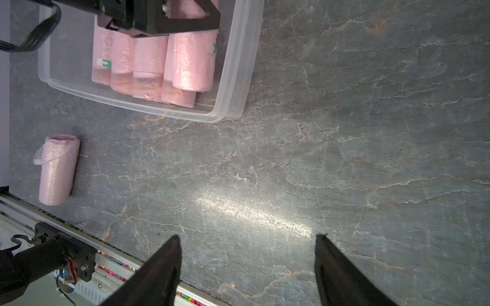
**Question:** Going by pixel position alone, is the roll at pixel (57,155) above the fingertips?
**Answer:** yes

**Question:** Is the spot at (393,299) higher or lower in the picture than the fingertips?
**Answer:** lower

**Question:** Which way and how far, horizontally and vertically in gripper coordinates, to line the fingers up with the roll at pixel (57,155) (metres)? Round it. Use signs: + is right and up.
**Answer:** -0.36, -0.07

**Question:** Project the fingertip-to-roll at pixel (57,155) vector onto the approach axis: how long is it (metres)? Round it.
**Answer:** 0.22

